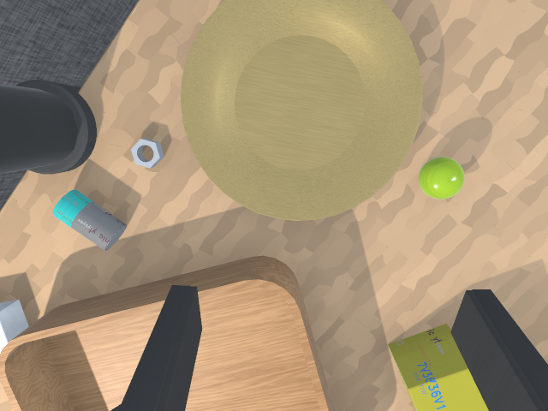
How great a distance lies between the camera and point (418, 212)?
0.39 meters

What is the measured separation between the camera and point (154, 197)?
1.293ft

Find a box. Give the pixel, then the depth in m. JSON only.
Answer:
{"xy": [436, 372], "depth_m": 0.348}

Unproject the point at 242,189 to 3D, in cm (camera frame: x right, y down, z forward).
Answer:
(-3.0, -1.5, 36.8)

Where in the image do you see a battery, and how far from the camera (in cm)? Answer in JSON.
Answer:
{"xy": [89, 219], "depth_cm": 36.9}

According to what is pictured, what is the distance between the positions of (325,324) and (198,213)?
0.601 ft

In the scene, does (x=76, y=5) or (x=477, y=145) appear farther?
(x=76, y=5)

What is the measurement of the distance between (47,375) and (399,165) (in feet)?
1.43

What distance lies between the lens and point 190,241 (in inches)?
15.82

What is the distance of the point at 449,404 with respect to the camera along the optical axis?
1.132 feet

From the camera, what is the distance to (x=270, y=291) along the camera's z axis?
1.333ft

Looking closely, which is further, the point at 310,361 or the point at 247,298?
the point at 247,298

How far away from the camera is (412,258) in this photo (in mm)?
395

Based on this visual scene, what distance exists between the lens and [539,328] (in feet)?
1.33

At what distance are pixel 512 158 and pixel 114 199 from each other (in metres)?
0.40

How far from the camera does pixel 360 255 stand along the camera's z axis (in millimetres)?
397

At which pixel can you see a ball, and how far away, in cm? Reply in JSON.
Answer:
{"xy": [441, 177], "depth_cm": 34.0}

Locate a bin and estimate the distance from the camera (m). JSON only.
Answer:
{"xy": [229, 358], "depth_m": 0.424}

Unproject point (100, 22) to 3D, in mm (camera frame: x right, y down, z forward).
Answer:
(-341, -359, 746)

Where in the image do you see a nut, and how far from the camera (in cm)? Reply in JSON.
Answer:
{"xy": [139, 154], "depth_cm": 37.7}

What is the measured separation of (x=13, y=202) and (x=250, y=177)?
0.838ft

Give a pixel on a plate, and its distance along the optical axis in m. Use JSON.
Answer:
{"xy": [301, 103], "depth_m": 0.365}
